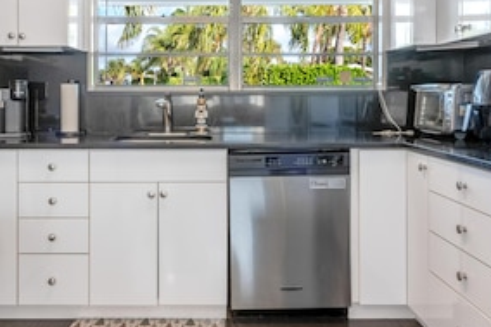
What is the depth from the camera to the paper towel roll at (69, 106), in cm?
309.8
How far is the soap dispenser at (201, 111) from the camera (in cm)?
315.8
